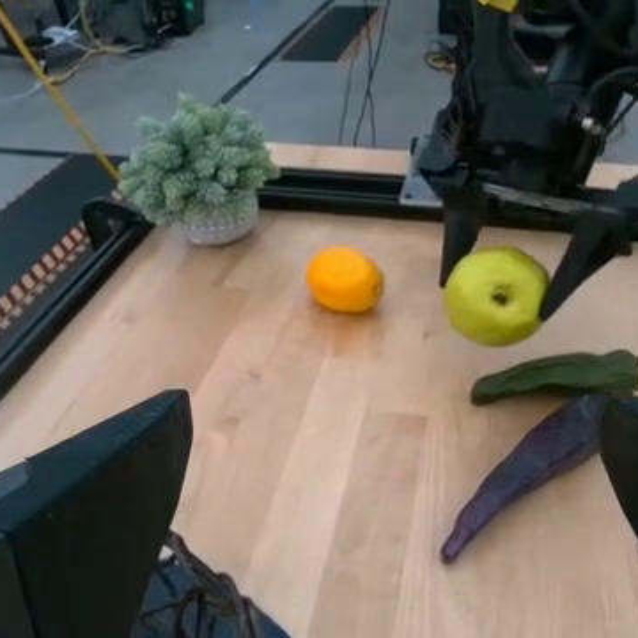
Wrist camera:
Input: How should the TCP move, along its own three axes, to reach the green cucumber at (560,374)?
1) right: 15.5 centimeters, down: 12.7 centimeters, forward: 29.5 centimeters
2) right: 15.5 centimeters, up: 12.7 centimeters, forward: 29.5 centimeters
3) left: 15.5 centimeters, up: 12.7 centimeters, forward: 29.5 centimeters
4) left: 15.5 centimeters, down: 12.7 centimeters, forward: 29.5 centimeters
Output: 1
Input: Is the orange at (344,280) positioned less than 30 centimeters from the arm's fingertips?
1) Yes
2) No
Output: 2
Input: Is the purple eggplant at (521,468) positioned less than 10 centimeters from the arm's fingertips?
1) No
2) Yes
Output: 1
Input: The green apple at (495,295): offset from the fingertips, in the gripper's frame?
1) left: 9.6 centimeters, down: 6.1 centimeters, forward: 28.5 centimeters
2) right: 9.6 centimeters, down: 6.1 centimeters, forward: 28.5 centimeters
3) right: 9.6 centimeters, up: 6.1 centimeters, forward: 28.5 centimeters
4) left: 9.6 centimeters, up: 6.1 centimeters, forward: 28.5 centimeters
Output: 2
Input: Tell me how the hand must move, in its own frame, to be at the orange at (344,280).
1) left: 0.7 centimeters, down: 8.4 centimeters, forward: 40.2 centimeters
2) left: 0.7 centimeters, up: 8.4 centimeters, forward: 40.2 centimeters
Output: 1
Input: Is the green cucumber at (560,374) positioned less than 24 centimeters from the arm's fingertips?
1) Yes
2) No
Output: 2
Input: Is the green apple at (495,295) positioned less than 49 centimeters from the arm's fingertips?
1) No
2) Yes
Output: 2
